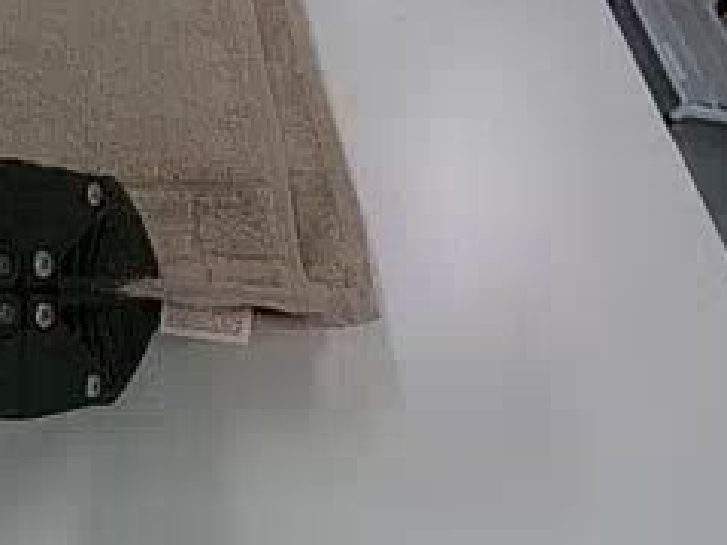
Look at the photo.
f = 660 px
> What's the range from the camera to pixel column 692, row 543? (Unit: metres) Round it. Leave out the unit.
0.24
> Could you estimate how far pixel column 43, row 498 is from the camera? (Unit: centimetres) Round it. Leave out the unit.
18
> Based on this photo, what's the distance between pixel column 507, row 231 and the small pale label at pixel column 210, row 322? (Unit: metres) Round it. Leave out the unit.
0.14
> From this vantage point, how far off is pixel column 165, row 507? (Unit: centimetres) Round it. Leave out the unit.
19
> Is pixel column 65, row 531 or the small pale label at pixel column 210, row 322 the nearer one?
pixel column 65, row 531
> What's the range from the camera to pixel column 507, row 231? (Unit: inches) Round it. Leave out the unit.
11
